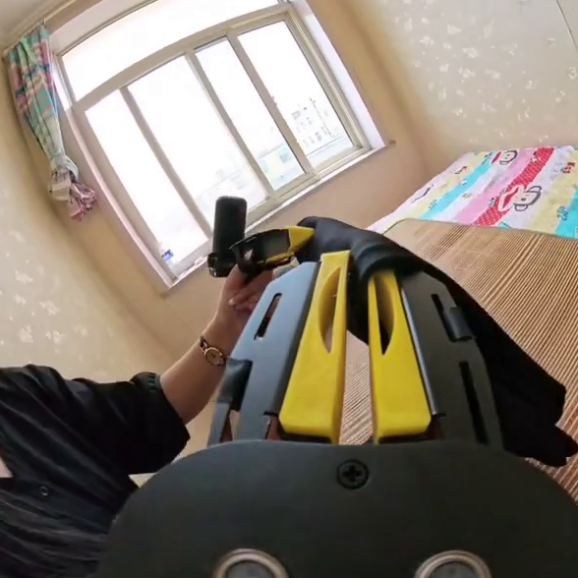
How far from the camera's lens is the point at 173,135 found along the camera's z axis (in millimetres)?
1717

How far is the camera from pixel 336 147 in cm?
198.5

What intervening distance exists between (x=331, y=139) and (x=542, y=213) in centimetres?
170.2

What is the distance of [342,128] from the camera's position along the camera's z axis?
1.945 meters

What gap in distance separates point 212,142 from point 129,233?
84.8 cm

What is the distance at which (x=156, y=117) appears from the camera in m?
1.655

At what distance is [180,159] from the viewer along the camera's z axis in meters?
1.774

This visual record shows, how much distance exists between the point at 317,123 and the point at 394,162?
686 millimetres

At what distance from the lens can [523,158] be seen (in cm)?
96.0

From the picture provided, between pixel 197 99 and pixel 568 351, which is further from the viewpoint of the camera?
pixel 197 99

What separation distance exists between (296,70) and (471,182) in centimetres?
161.4

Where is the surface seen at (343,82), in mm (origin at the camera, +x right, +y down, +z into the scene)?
(341, -1557, 1678)

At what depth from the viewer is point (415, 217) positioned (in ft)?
4.033

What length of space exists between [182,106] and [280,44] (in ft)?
3.006

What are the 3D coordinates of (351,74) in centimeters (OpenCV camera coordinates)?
(37.9, -155.4, 157.4)

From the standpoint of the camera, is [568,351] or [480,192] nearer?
[568,351]

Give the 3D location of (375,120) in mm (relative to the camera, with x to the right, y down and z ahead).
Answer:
(598, -1249, 1713)

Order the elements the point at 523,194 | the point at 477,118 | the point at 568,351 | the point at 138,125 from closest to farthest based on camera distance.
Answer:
1. the point at 568,351
2. the point at 523,194
3. the point at 477,118
4. the point at 138,125

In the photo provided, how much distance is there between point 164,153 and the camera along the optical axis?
1727 millimetres

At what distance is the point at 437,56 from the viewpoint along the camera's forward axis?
3.662 ft

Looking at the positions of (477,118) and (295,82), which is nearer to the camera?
(477,118)

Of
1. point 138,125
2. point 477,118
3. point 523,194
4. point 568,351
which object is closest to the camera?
point 568,351

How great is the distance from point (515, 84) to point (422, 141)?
0.929 m
